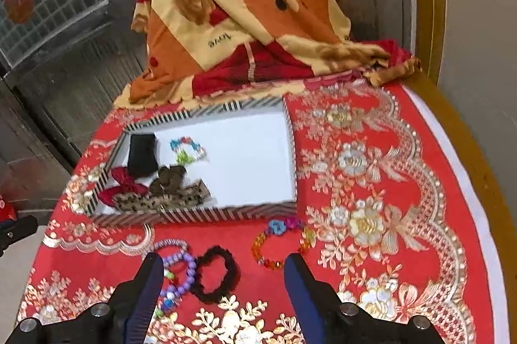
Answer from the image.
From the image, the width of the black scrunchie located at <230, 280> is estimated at 6.5 cm.
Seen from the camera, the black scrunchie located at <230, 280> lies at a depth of 29.0 cm.
